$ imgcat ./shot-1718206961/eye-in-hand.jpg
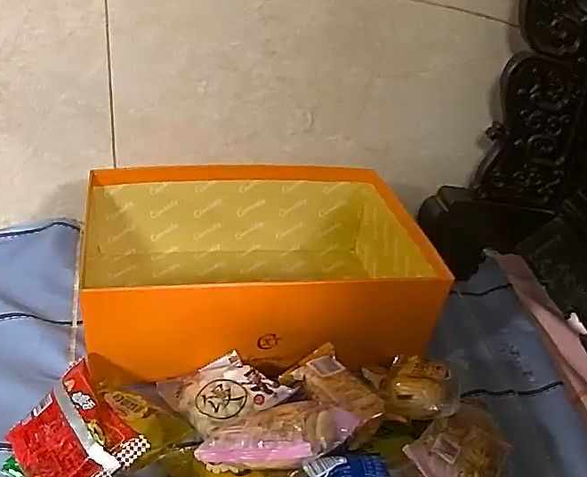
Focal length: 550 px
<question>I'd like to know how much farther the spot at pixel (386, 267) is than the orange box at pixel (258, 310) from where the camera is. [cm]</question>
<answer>Approx. 17 cm.</answer>
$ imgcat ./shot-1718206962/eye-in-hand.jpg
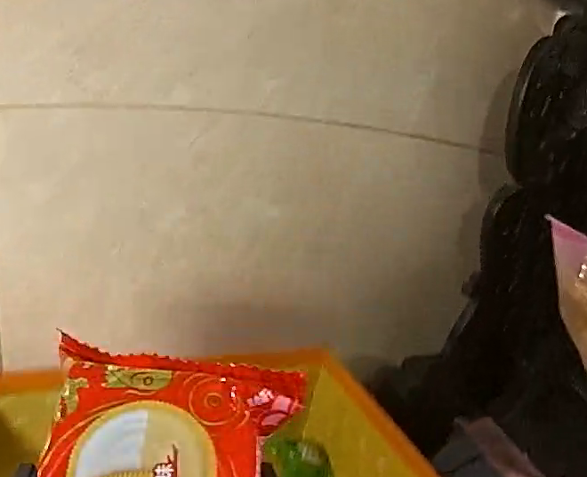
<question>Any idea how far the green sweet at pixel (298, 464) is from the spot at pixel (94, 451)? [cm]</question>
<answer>Approx. 42 cm.</answer>
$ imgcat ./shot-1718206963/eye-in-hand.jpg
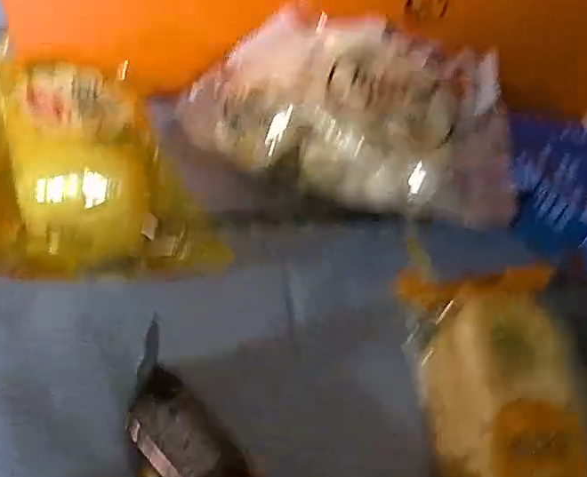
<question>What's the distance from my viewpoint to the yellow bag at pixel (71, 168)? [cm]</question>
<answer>Approx. 13 cm.</answer>
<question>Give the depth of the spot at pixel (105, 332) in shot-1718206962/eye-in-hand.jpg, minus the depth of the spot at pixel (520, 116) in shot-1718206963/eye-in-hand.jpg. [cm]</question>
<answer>29 cm.</answer>
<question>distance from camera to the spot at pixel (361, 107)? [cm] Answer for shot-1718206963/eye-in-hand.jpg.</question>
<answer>Approx. 16 cm.</answer>
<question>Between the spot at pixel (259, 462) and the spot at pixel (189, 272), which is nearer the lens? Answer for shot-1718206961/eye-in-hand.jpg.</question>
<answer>The spot at pixel (259, 462).</answer>
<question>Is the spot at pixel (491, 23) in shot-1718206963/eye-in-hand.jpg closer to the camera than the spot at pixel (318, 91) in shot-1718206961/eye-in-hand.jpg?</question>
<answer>Yes.</answer>
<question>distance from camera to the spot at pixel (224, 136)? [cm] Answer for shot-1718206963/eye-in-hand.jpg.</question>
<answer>Approx. 17 cm.</answer>
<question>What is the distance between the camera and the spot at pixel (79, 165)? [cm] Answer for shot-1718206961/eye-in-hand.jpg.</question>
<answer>Approx. 62 cm.</answer>
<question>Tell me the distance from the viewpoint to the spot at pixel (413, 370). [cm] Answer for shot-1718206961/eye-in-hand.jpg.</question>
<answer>Approx. 47 cm.</answer>
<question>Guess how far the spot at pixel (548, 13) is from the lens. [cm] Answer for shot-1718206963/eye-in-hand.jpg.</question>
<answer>Approx. 20 cm.</answer>
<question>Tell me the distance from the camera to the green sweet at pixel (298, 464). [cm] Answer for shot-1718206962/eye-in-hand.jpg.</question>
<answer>Approx. 48 cm.</answer>
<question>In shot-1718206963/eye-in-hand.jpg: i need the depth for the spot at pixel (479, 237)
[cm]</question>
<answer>Approx. 19 cm.</answer>
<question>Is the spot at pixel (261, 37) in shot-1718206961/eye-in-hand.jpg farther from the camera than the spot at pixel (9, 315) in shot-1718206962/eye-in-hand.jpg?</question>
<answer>Yes.</answer>
